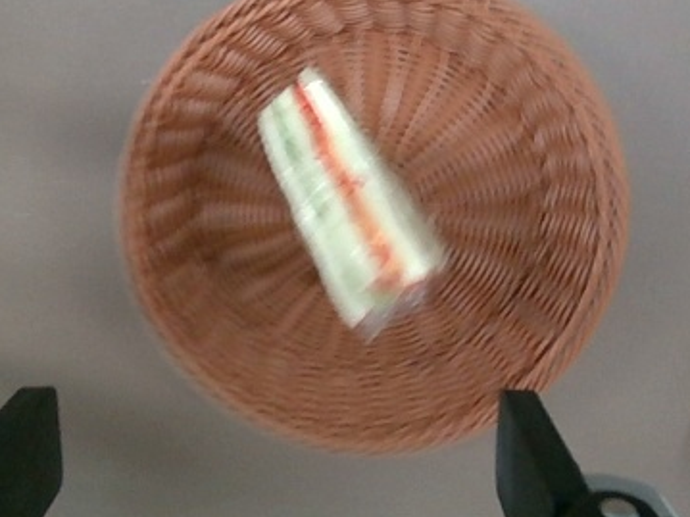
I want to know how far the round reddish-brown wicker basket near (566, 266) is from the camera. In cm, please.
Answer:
44.7
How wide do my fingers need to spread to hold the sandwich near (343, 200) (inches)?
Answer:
2.2
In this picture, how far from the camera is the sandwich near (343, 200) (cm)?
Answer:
38.4
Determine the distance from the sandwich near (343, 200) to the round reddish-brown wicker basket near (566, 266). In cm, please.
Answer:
15.4
